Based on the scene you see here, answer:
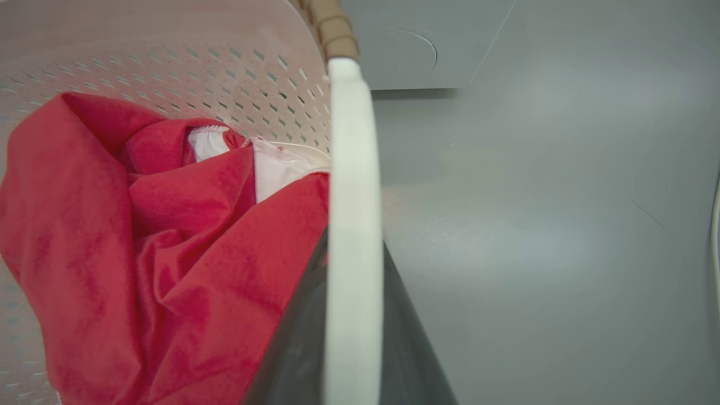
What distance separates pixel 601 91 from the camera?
0.309 meters

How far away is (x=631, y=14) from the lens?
0.323 m

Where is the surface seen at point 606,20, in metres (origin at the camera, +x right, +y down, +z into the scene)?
(0.305, -0.252, 0.325)

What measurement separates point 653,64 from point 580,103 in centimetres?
13.3

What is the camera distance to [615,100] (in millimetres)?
311

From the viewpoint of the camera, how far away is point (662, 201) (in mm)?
292

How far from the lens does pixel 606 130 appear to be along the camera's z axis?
299 mm

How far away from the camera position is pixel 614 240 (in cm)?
26.9

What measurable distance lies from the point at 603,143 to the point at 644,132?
0.068 metres

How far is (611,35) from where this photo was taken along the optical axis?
12.72 inches

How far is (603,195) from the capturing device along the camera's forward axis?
0.280 m

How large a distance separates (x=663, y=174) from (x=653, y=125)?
0.199 ft

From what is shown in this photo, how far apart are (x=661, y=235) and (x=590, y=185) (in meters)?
0.100

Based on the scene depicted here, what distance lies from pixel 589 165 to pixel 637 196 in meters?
0.067

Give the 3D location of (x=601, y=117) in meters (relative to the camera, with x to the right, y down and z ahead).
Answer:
(0.270, -0.118, 0.301)

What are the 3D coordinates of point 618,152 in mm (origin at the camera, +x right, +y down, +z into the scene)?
(286, -79, 297)

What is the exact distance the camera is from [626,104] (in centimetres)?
31.2
